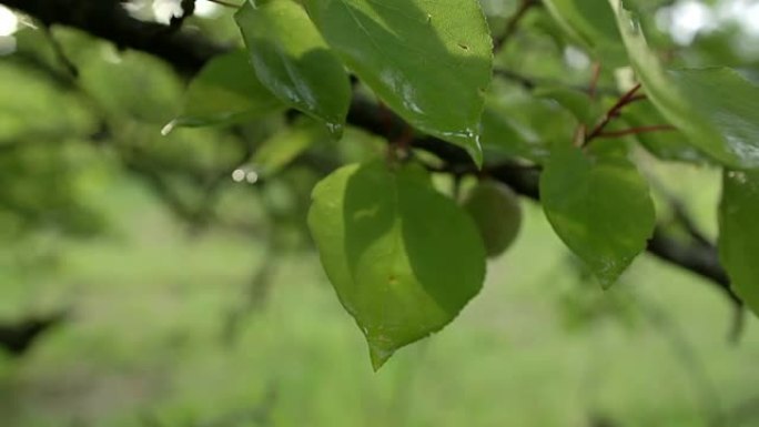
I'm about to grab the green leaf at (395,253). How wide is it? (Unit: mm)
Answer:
58 mm
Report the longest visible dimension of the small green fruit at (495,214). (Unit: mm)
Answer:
30 mm
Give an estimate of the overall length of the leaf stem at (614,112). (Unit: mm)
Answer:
28 mm
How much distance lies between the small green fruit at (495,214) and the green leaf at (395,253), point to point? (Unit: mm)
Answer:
148 mm
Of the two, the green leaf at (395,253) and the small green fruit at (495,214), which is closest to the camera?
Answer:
the green leaf
